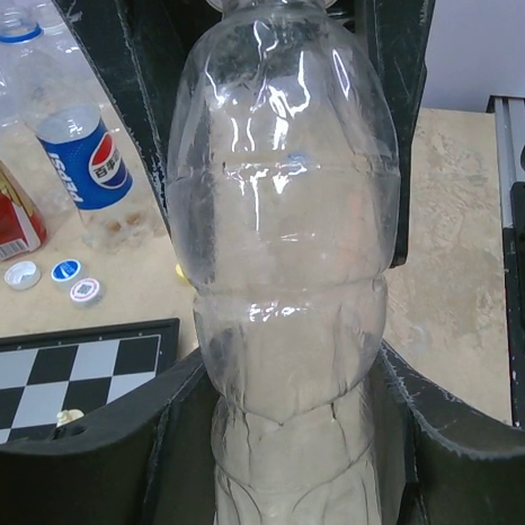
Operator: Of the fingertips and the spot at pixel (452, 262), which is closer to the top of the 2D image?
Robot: The spot at pixel (452, 262).
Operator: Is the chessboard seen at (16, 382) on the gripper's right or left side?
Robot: left
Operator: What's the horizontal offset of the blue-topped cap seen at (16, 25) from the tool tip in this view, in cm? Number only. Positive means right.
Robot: -21.7
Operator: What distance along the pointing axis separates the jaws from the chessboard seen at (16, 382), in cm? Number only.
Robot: 9.4
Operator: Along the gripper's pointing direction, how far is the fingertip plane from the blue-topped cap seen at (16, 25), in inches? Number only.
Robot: 10.7
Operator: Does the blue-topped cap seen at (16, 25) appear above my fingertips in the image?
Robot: Yes.
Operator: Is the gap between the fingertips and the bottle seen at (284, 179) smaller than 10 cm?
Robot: Yes.
